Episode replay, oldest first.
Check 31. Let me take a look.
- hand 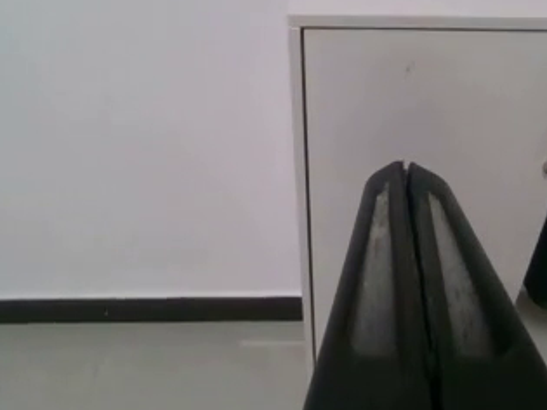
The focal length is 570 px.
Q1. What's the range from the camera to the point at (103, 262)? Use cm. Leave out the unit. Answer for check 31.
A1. 99.9

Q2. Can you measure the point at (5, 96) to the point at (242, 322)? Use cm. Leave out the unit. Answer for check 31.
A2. 53.9

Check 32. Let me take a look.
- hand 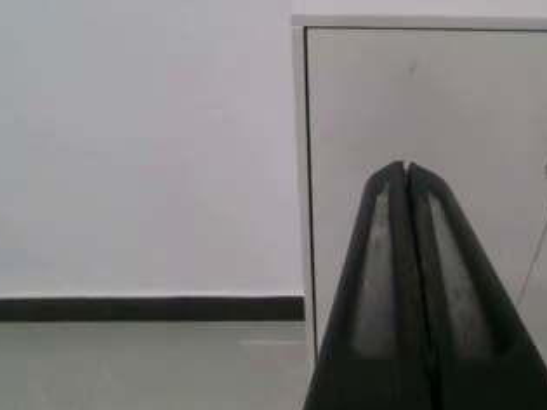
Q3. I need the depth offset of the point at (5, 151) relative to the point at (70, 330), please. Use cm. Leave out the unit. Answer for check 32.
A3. -24.6

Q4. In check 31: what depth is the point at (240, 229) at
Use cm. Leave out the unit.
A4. 92.3

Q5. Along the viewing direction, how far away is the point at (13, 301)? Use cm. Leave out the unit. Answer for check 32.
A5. 107.4

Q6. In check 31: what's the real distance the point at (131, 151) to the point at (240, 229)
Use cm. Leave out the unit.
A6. 20.7

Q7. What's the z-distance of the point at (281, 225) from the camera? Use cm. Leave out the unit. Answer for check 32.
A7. 90.9

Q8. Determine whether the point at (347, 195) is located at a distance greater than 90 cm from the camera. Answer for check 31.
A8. no

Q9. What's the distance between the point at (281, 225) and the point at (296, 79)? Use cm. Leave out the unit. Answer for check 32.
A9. 50.9

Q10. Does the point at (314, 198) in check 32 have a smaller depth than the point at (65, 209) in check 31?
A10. yes

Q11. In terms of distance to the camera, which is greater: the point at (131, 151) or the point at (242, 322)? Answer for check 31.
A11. point at (242, 322)

